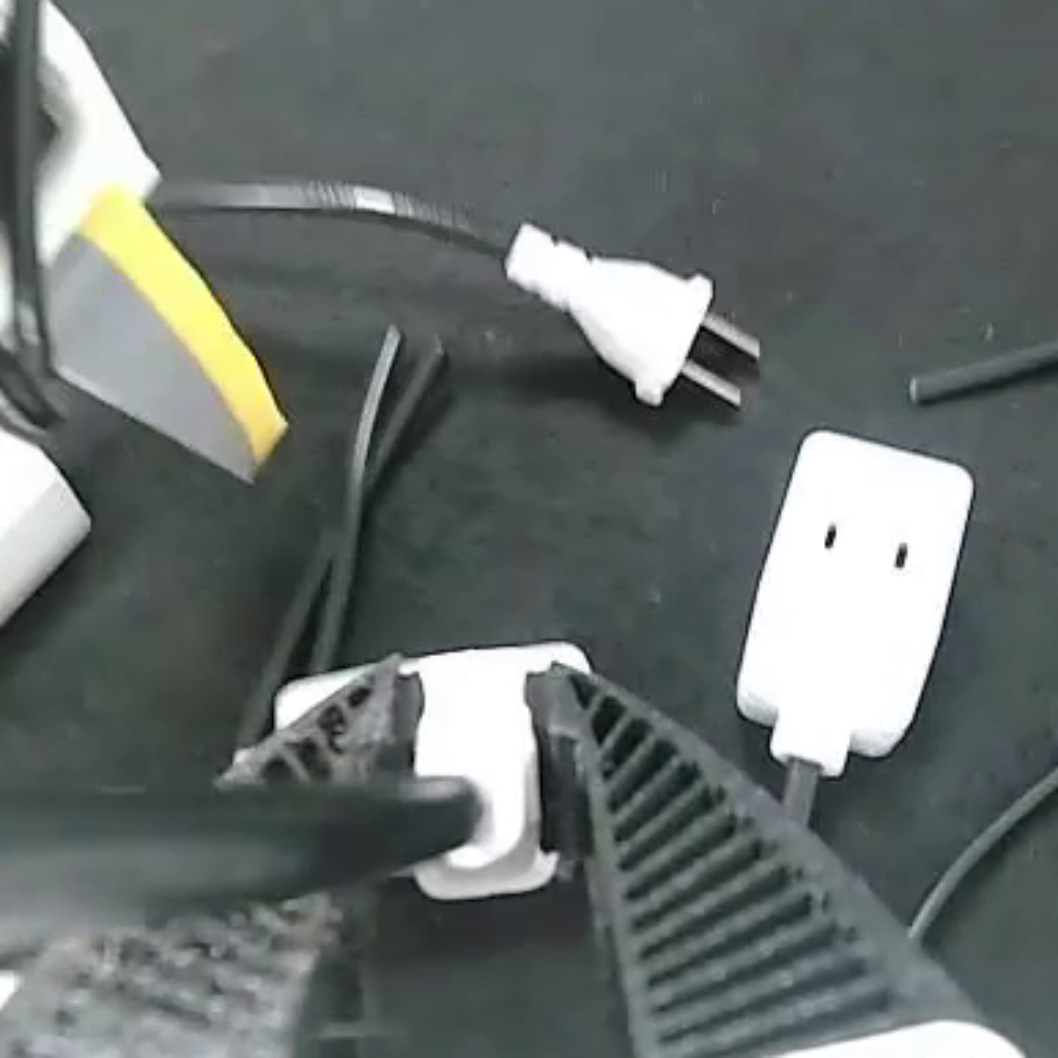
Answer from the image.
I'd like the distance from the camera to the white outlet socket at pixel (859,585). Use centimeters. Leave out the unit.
20.1
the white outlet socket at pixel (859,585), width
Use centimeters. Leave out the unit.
2.9
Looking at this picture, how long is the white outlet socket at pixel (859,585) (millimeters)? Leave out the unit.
55
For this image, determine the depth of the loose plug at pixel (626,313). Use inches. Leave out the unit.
9.3
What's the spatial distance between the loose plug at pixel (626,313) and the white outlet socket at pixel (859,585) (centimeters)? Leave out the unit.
7.0
